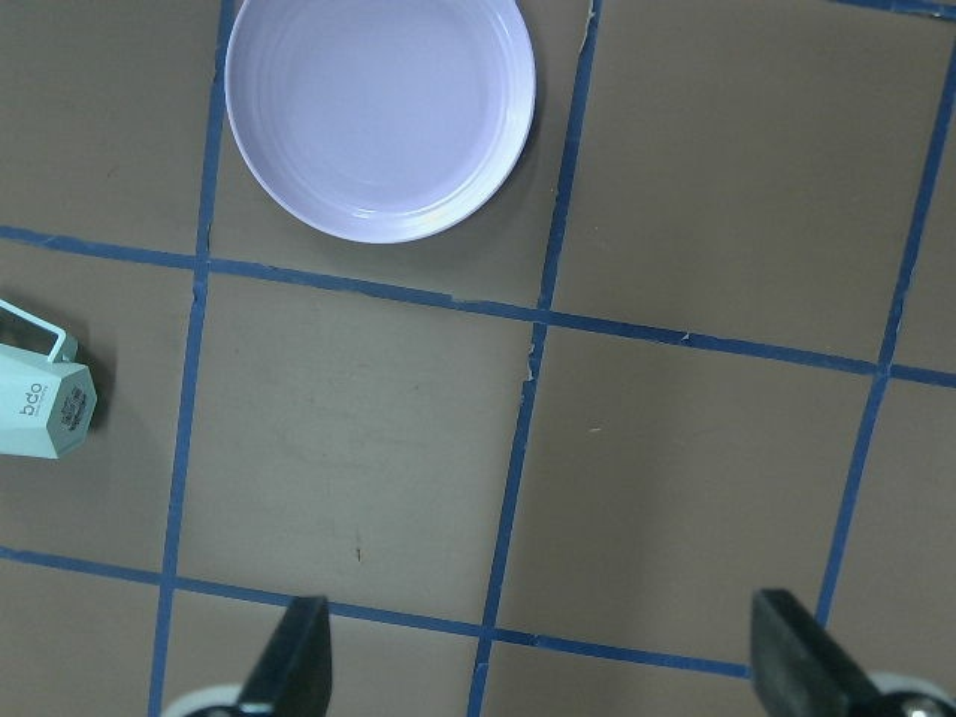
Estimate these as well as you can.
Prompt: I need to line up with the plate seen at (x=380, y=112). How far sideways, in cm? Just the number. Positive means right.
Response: -8.4

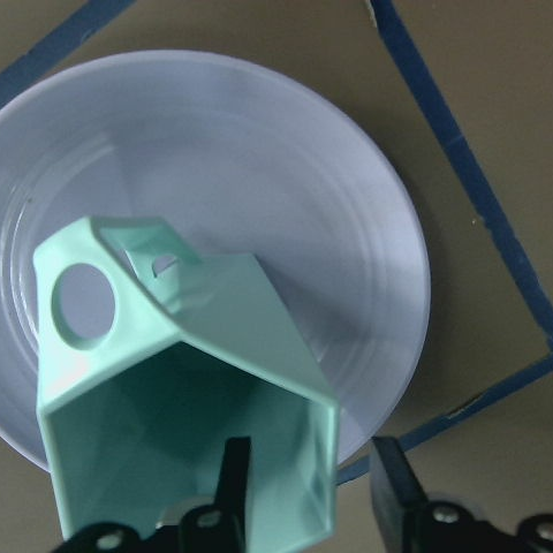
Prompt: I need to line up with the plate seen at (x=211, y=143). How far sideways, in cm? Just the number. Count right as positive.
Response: -3.6

